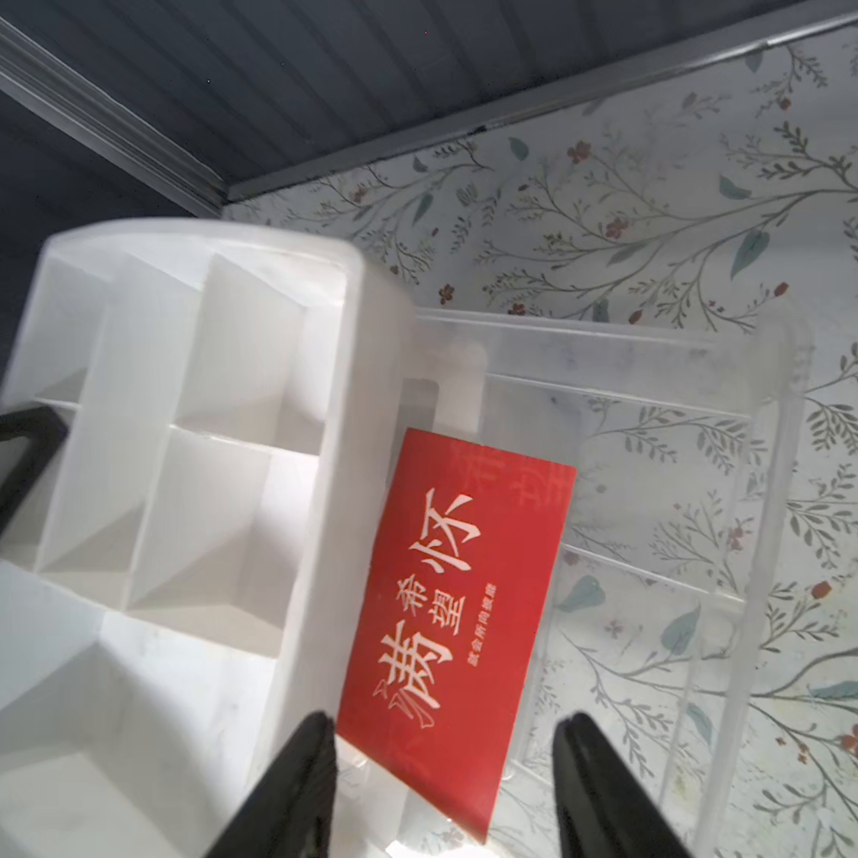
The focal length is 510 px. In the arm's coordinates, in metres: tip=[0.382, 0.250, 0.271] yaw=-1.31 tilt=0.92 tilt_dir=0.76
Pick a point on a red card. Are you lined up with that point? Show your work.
Red card: at (454, 603)
Where the gripper would land if it went straight down: (686, 665)
Gap right in the picture: about -0.064 m
Gap up in the picture: about 0.028 m
Picture right, in the arm's axes = (cos(yaw), sin(yaw)) = (cos(-1.31), sin(-1.31)) = (0.258, -0.966)
Picture up, in the arm's axes = (-sin(yaw), cos(yaw)) = (0.966, 0.258)
Move = gap right * picture right + gap up * picture up = -0.064 * (0.258, -0.966) + 0.028 * (0.966, 0.258) = (0.011, 0.069) m
Target = tip + move = (0.382, 0.250) + (0.011, 0.069) = (0.393, 0.319) m
Length of the move = sqrt(0.011^2 + 0.069^2) = 0.070 m
Lined up (within 0.02 m)? 0.070 >= 0.02, so no
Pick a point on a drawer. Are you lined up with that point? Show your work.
Drawer: at (765, 493)
Where the gripper would land if it went straight down: (686, 665)
Gap right in the picture: about 0.054 m
Gap up in the picture: about 0.089 m
Picture right, in the arm's axes = (cos(yaw), sin(yaw)) = (cos(-1.31), sin(-1.31)) = (0.258, -0.966)
Picture up, in the arm's axes = (-sin(yaw), cos(yaw)) = (0.966, 0.258)
Move = gap right * picture right + gap up * picture up = 0.054 * (0.258, -0.966) + 0.089 * (0.966, 0.258) = (0.100, -0.029) m
Target = tip + move = (0.382, 0.250) + (0.100, -0.029) = (0.482, 0.221) m
Length of the move = sqrt(0.100^2 + (-0.029)^2) = 0.104 m
Lined up (within 0.02 m)? 0.104 >= 0.02, so no
